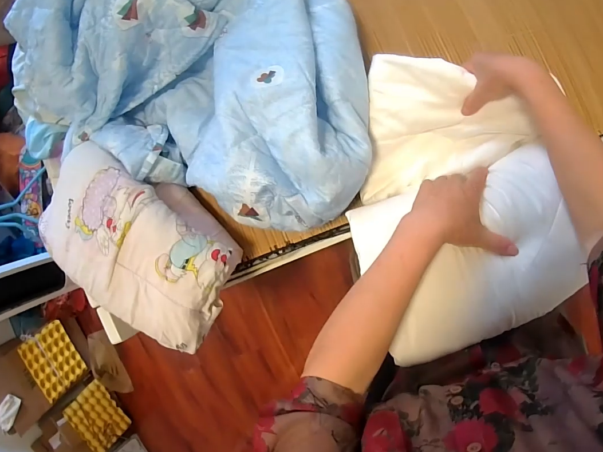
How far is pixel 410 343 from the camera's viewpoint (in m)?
0.400

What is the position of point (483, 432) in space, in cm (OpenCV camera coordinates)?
(14.1, 16.9, 22.1)

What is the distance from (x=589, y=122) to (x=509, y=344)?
0.411 meters

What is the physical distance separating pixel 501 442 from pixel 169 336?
0.517 metres

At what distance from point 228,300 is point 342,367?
37.49 inches

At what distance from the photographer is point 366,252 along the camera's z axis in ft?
1.447

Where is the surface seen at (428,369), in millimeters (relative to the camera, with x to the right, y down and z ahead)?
(163, 190, 416)

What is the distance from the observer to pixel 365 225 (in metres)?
0.455

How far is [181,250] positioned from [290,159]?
23.4 centimetres

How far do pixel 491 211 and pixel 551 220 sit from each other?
0.254 feet

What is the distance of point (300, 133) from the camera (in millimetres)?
444

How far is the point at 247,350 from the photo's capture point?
1.211m

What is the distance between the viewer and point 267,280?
3.671 feet

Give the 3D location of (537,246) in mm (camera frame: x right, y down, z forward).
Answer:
(275, 20, 348)

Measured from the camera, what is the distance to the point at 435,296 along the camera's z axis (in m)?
0.389

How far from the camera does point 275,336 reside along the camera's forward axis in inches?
44.82

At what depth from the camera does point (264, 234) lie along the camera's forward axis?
25.78 inches

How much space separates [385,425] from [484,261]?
22.8cm
